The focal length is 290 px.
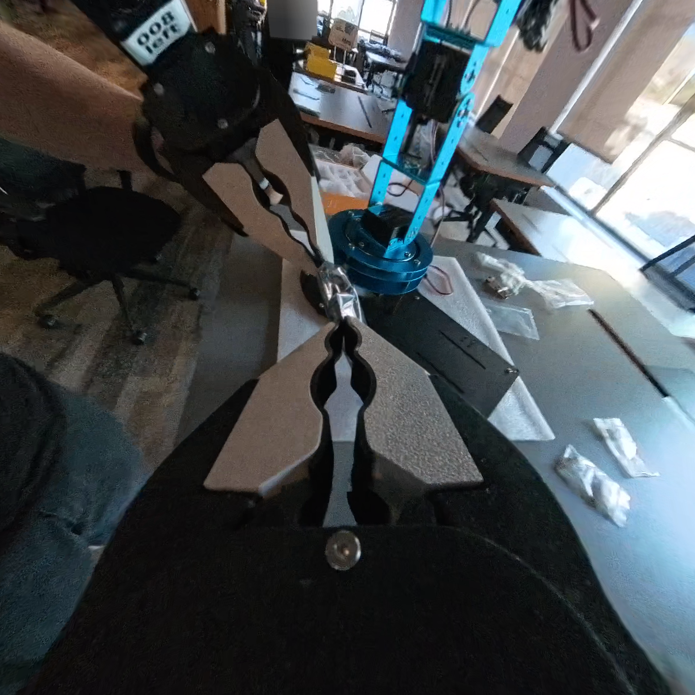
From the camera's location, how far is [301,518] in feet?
0.667

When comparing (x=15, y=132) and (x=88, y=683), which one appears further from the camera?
(x=15, y=132)

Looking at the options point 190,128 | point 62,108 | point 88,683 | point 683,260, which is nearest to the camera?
point 88,683

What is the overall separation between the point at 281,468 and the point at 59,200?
1.817 meters

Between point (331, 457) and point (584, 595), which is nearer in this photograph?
point (584, 595)

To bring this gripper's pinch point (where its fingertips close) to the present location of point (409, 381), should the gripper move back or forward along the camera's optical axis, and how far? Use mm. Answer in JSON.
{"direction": "back", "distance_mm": 59}

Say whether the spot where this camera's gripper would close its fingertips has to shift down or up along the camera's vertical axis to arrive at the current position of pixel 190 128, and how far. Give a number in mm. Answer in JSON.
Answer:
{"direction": "up", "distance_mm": 124}

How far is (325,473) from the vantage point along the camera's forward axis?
0.221 meters

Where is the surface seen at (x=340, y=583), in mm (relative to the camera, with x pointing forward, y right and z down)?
(46, -1, 37)

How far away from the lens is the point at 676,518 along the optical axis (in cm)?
27.8

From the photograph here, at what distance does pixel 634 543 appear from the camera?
0.252m

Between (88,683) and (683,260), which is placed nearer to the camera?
(88,683)

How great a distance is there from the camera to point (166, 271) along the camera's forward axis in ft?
5.730

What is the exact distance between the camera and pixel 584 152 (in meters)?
3.736

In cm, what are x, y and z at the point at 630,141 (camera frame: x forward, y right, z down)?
(319.5, 310.0, -225.9)

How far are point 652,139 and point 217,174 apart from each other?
15.735ft

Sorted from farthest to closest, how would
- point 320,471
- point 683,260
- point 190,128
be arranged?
1. point 683,260
2. point 190,128
3. point 320,471

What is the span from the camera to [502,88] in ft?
16.163

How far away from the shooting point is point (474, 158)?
7.431 feet

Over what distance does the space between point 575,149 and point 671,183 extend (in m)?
1.392

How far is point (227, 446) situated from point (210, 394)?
192mm

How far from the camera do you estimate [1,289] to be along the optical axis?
141.8cm

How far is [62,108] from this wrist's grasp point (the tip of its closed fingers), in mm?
325

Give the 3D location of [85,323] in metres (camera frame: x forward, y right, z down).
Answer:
(1.410, -1.264, -0.118)

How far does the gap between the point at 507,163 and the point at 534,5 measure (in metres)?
2.834

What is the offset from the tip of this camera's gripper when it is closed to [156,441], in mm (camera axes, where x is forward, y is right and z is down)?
(1011, -759, 387)

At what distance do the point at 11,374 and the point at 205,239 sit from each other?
199.4 cm
